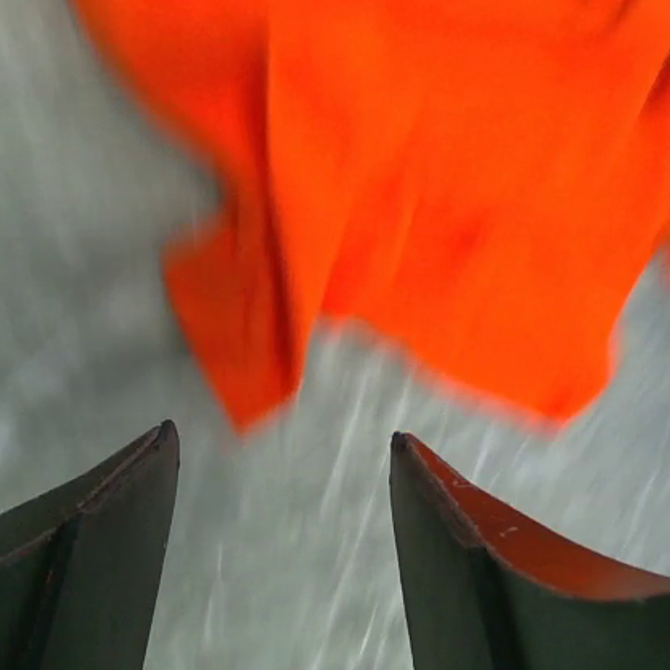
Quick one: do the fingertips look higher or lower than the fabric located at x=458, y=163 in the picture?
Lower.

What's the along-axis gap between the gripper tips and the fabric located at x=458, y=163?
18.2 centimeters.

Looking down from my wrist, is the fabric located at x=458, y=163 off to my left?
Nope.

